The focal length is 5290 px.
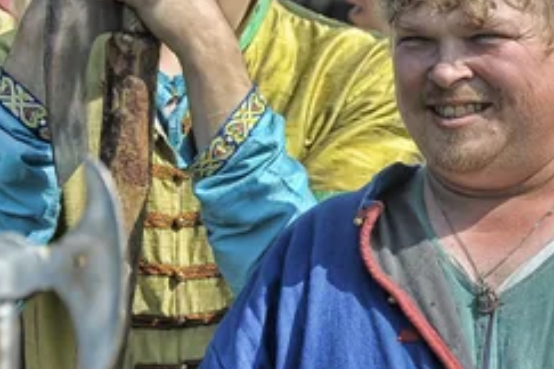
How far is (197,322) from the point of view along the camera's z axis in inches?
352

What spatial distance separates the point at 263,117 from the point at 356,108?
72 centimetres

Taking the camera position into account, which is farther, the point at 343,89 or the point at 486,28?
the point at 343,89

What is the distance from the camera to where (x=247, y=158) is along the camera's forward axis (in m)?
8.44

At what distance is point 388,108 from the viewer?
9.18m

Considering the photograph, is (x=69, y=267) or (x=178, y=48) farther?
(x=178, y=48)

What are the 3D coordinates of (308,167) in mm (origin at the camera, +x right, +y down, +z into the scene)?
(55, -29, 9081)

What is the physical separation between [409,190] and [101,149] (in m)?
0.59

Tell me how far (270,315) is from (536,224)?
431 mm

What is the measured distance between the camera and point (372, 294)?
782 cm

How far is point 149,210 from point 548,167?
45.1 inches

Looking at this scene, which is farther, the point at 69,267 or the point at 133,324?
the point at 133,324

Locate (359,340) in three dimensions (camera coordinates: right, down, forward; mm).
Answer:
(120, 228, 7719)

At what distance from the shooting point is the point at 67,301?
629 cm

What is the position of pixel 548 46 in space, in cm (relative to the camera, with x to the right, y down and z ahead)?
(41, -21, 791)

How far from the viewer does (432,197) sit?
8.17m

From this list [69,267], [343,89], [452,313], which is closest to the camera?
[69,267]

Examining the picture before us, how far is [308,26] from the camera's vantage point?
31.0ft

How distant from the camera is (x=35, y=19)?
860cm

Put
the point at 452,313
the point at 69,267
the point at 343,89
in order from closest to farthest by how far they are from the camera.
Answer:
the point at 69,267
the point at 452,313
the point at 343,89

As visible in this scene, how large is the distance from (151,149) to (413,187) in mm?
647

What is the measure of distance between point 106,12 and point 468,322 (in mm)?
1148

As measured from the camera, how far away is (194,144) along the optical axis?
8860 mm
